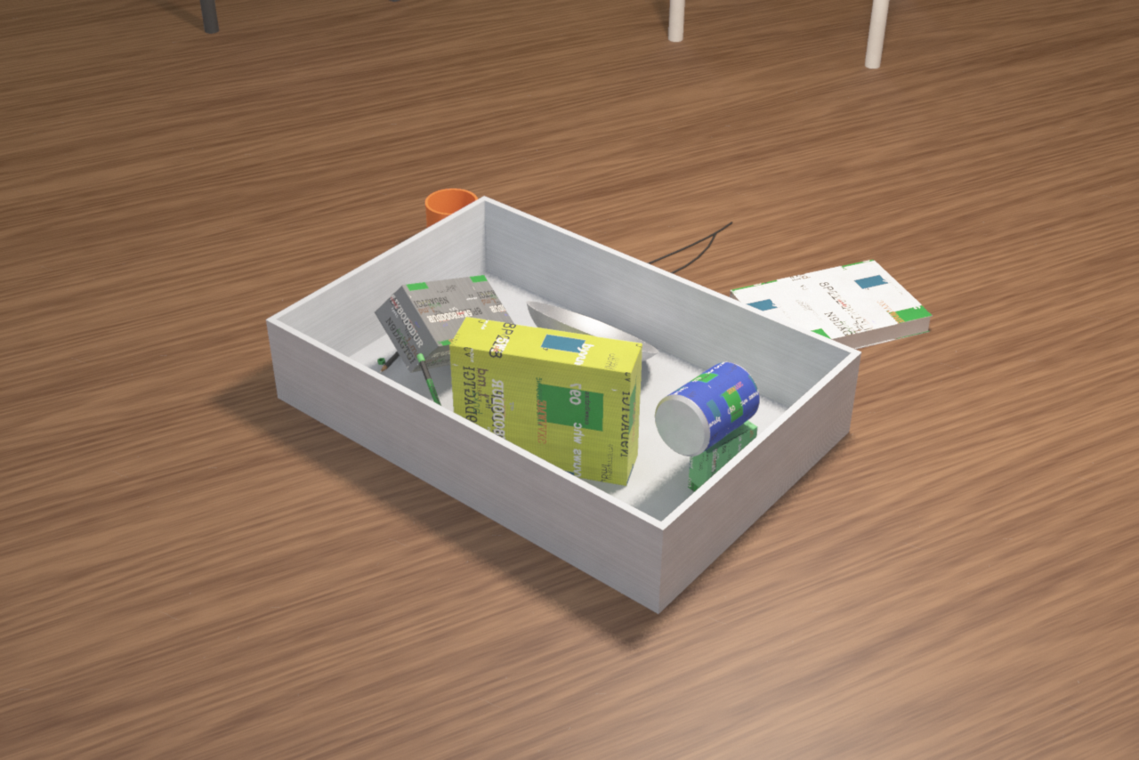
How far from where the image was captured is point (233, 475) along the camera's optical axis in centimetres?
166.6

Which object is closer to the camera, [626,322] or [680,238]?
[626,322]

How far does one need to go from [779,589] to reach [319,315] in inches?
26.73

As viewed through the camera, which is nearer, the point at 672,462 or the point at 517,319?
the point at 672,462

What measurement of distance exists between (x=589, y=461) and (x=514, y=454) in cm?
14.8

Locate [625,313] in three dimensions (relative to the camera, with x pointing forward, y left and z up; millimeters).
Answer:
(1884, -75, 89)

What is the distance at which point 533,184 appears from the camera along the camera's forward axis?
2.245 meters

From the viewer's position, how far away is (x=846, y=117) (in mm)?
2443

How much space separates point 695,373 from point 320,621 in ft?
2.008

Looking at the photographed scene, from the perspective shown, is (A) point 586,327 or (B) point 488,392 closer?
(B) point 488,392

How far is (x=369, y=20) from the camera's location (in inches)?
109.71

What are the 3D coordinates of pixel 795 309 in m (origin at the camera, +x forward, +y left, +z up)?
(1.907, -0.307, 0.096)

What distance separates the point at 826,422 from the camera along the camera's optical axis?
1.661 meters

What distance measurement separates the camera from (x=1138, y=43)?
2.704 m

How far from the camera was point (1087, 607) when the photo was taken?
1495 millimetres

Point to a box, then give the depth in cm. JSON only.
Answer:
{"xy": [552, 394], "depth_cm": 159.5}

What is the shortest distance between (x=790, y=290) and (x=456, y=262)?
0.467 m

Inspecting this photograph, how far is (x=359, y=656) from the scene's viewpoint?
1.437 meters

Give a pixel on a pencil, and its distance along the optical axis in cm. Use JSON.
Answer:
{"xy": [428, 379], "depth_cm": 168.2}
